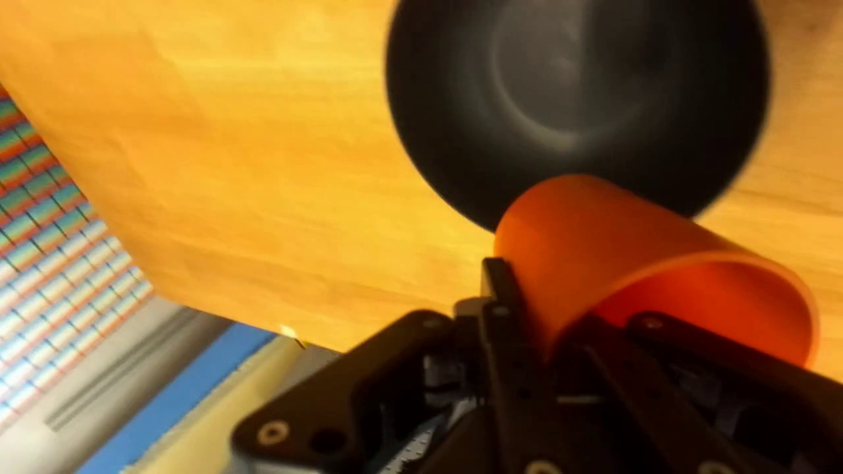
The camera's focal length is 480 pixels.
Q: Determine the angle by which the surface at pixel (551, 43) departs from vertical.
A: 90°
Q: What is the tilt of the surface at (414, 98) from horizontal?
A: 66°
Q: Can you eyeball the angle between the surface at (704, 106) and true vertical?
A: 24°
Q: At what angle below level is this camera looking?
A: 41°
